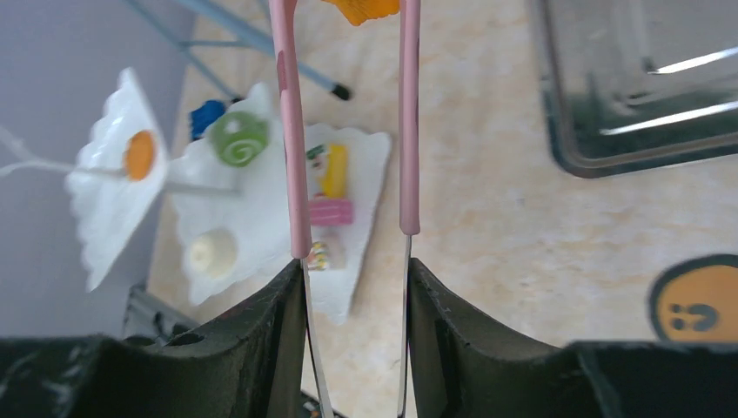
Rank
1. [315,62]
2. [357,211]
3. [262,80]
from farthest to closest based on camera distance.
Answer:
[262,80] → [315,62] → [357,211]

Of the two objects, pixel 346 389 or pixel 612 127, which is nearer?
pixel 612 127

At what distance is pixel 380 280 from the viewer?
0.467 meters

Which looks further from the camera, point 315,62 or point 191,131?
point 191,131

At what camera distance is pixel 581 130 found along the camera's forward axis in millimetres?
355

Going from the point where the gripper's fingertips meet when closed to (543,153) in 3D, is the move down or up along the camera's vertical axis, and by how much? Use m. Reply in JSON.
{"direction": "up", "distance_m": 0.078}

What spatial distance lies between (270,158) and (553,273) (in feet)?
1.023

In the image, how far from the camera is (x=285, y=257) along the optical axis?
379 millimetres

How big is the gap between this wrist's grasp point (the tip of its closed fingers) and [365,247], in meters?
0.336

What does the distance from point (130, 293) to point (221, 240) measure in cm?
57.4

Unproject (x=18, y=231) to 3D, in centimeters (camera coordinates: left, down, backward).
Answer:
(62.6, 3.5, -66.3)

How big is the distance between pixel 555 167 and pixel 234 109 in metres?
0.346

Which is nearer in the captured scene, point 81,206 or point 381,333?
point 81,206

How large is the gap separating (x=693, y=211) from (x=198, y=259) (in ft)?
1.546

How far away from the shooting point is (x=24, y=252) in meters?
0.676

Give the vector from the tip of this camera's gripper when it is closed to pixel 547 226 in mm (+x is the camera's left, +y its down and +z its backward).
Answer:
(-177, -6, -215)

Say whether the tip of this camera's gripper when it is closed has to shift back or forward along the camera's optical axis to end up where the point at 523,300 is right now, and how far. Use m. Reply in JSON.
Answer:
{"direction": "forward", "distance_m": 0.221}

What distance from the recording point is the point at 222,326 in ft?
0.266

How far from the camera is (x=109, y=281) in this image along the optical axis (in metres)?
0.795

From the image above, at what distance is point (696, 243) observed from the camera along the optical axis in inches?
11.79

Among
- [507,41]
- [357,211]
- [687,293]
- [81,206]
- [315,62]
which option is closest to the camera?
[687,293]

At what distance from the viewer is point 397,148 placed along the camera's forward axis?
0.473 m

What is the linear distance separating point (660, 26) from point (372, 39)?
323mm

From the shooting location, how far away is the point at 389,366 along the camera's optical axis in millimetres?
447

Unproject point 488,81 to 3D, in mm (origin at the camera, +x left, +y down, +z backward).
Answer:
(-132, -144, -414)

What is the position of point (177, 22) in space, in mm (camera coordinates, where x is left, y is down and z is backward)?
(419, -414, -814)

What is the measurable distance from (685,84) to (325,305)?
0.437m
